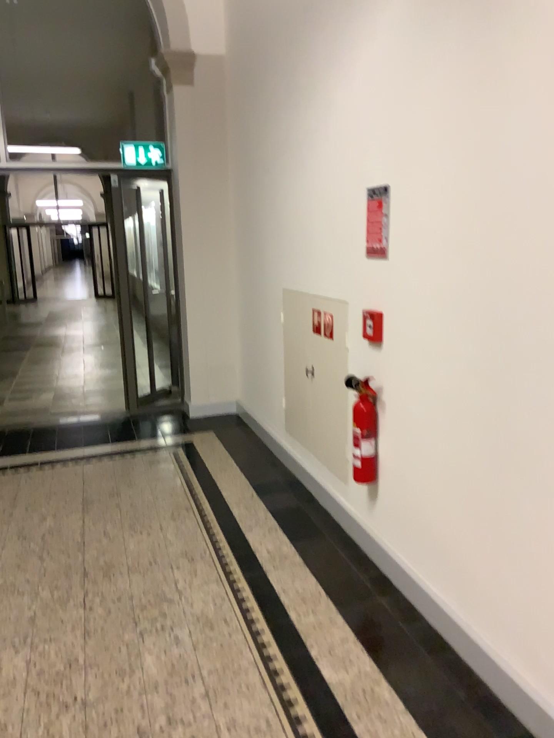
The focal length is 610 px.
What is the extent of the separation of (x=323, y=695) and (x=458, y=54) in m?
2.21

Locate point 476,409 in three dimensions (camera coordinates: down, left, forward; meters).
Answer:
(0.17, -0.69, 2.10)

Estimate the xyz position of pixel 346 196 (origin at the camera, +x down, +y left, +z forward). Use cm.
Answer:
(-80, -34, 298)

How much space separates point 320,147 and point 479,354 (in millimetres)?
1686

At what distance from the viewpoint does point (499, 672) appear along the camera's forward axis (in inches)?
79.7

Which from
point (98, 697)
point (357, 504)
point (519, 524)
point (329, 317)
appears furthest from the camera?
point (329, 317)

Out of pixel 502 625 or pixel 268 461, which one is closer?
pixel 502 625

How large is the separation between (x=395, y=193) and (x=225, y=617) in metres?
1.91

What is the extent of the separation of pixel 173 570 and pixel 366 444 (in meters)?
1.12

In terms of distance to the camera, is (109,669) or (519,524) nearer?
(519,524)

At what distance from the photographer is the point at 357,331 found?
2957 millimetres

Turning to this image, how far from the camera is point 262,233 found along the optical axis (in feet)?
14.8

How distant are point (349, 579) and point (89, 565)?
1.28m

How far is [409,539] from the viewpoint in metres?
2.63

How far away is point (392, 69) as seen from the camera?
2.44 m

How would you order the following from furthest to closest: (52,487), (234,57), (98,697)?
(234,57) > (52,487) > (98,697)

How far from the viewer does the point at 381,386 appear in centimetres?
278

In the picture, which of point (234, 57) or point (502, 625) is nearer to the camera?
point (502, 625)

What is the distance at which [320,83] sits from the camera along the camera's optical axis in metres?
3.17

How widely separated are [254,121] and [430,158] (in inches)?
101

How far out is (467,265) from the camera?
6.85 feet

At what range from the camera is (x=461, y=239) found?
211cm

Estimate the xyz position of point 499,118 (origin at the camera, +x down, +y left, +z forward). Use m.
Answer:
(-0.74, -0.68, 1.86)
